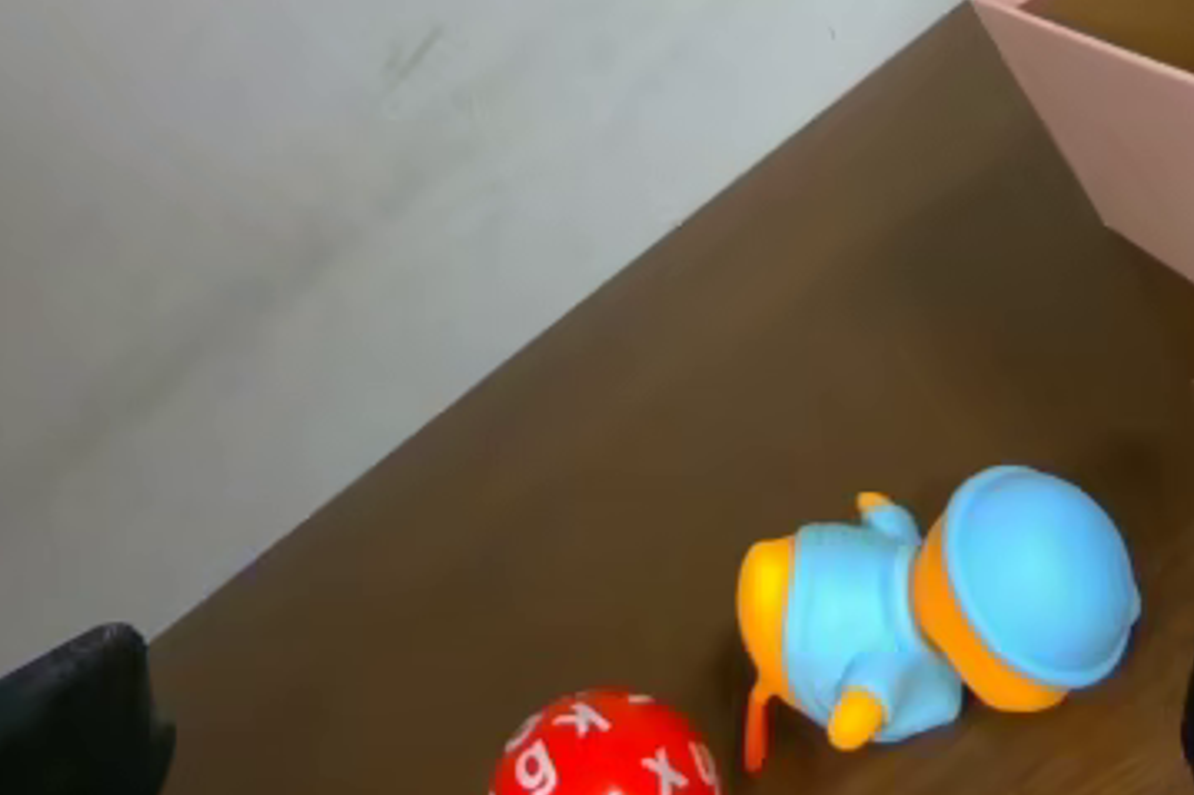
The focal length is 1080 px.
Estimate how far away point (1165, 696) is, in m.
0.253
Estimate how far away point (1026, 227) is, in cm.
42.2
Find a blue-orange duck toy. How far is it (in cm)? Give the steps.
Position in the image: (893, 613)
Edge pixels: (748, 645), (1128, 564)
Apparent size = sqrt((1128 - 748)^2 + (645 - 564)^2) = 389 px
True size ≈ 10.1 cm
Depth = focal length * true size / apparent size = 1080 * 10.1 / 389 = 28.0 cm
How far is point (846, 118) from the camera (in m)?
0.600
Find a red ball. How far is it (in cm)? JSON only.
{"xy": [603, 790], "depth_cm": 26.5}
